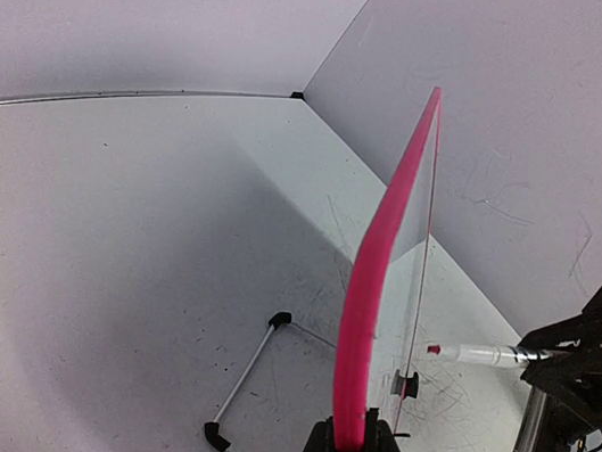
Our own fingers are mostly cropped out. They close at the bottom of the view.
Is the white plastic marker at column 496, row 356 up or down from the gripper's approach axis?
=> Move down.
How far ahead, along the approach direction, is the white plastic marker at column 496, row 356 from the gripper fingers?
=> It's 6.1cm.
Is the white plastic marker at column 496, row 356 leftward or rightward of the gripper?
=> Right, judging by the image.
